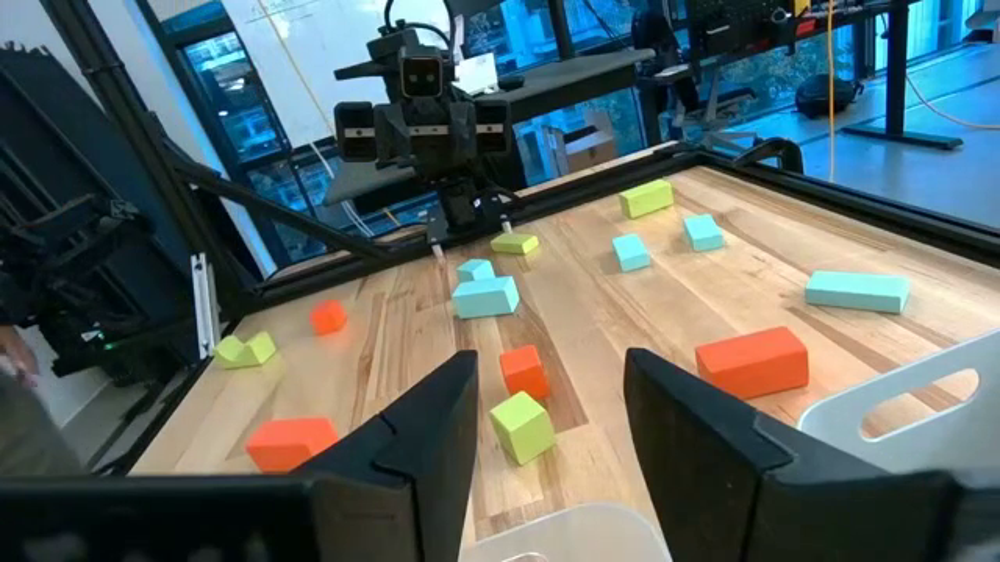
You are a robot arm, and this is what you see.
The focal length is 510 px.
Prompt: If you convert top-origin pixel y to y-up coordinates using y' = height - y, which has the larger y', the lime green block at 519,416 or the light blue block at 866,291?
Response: The light blue block

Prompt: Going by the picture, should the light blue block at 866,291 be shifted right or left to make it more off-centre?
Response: Right

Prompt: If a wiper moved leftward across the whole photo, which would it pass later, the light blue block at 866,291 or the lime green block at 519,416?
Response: The lime green block

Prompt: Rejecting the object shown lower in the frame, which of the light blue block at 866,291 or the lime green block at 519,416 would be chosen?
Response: The light blue block

